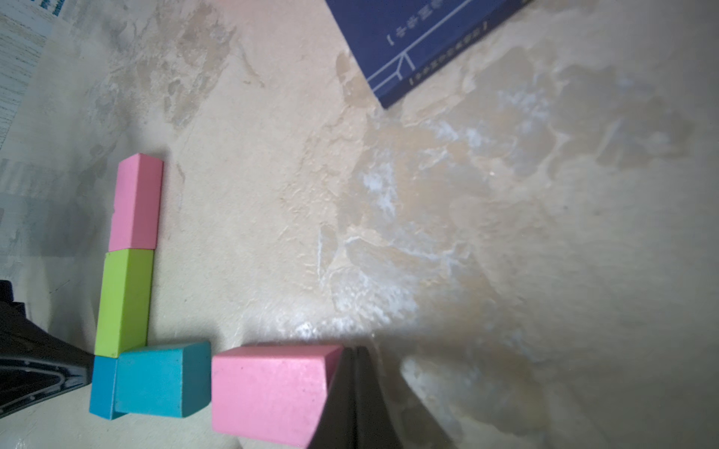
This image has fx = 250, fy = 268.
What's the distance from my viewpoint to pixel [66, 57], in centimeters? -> 31.9 centimeters
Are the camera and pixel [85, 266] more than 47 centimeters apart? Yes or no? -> No
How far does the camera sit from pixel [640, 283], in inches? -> 2.7 inches
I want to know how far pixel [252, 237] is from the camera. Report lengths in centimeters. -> 13.5 centimeters
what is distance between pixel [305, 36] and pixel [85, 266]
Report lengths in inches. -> 9.9 inches
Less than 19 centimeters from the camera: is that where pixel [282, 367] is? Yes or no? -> Yes
